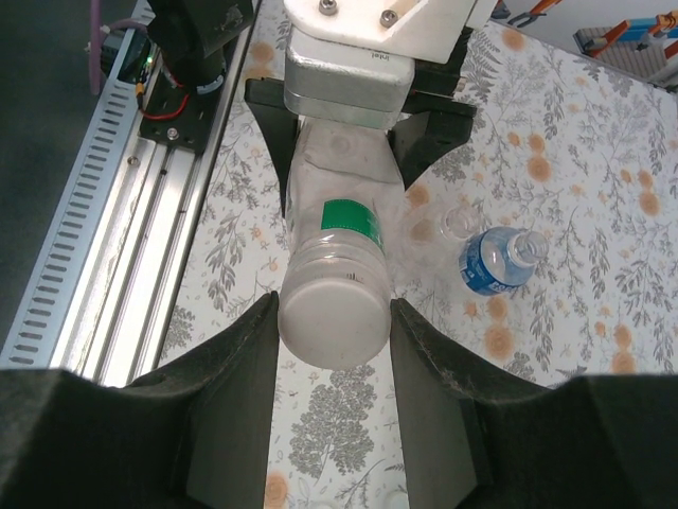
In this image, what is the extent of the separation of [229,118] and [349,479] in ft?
1.382

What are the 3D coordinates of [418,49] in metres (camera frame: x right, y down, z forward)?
(0.024, -0.064, 0.130)

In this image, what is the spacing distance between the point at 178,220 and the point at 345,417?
0.908ft

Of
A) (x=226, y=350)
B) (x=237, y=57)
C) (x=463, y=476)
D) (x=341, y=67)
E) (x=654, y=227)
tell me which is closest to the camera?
(x=463, y=476)

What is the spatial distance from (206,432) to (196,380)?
0.014 meters

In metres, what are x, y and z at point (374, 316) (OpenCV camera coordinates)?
(0.011, 0.021, 0.141)

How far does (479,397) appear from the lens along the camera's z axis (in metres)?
0.063

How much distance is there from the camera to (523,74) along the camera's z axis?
63.4cm

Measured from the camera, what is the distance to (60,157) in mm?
428

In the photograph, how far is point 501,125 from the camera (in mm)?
598

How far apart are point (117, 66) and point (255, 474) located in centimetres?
50.8

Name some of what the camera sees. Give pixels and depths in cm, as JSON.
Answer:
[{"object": "blue-label bottle", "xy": [489, 264], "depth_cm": 40.0}]

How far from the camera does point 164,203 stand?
44.6cm

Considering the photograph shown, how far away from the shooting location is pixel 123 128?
45.2cm

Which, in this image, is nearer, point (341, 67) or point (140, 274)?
point (341, 67)

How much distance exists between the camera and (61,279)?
0.402 metres

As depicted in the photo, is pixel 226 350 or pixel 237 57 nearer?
pixel 226 350

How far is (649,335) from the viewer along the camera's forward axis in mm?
581
